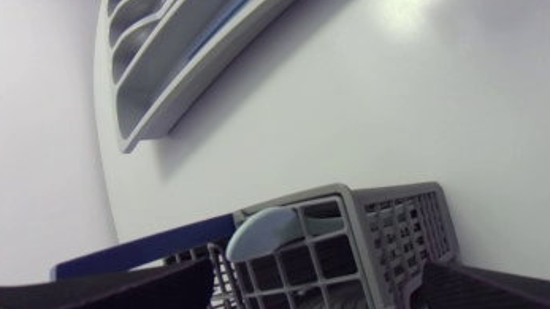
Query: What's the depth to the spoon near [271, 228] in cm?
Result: Around 13.5cm.
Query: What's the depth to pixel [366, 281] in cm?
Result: Around 11.9cm.
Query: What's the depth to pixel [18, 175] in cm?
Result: Around 50.2cm.
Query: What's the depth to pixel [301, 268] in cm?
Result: Around 14.9cm.
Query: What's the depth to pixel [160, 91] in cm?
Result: Around 44.7cm.
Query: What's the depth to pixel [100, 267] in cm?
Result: Around 11.7cm.
